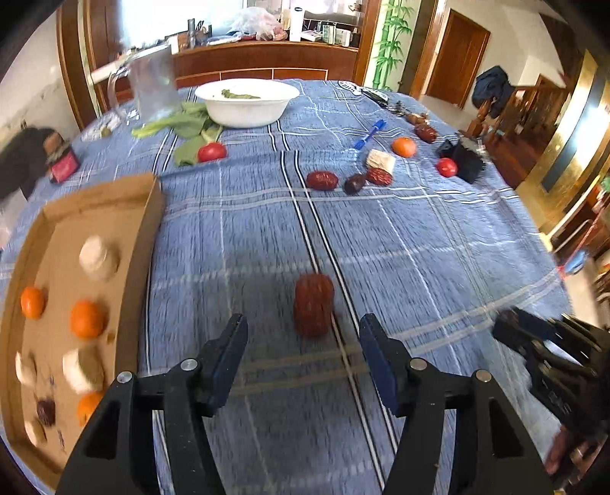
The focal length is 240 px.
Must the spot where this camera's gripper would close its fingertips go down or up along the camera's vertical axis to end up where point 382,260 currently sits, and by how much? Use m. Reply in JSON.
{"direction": "up", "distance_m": 0.032}

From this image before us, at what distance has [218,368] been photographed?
0.07 m

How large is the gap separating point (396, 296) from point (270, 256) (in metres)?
0.10

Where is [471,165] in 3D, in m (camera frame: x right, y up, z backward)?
(0.241, 0.132, -0.256)

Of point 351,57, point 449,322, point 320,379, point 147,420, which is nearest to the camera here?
point 147,420

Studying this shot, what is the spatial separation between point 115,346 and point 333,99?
19.17 inches

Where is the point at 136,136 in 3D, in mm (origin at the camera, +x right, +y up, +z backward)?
(-281, 201, -281)

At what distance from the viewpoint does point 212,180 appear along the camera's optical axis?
0.741ft

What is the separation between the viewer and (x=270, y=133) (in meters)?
0.29

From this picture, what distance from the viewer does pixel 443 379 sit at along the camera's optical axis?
0.202 feet

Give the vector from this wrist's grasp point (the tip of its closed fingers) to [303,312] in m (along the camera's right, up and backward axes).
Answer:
(0.000, 0.000, -0.012)

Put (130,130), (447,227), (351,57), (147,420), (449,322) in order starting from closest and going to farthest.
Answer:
1. (147,420)
2. (449,322)
3. (447,227)
4. (130,130)
5. (351,57)

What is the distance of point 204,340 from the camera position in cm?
14.1

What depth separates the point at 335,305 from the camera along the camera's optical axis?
16.7 cm

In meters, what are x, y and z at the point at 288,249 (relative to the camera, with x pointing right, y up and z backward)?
(-0.013, 0.005, -0.188)

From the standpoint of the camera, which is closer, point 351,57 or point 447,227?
point 447,227

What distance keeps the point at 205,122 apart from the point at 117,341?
300 mm

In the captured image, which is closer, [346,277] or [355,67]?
[346,277]

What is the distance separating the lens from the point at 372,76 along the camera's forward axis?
77.7 centimetres

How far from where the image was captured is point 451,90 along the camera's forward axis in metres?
2.96

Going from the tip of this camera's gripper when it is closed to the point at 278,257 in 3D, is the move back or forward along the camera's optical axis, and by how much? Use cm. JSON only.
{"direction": "forward", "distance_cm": 5.3}

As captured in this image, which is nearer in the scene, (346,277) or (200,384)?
(200,384)

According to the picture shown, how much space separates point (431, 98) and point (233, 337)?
486.8 centimetres

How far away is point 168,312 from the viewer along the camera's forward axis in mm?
148

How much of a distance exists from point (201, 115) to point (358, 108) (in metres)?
0.28

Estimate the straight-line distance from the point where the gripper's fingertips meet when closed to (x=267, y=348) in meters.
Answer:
0.04

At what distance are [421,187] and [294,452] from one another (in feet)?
0.97
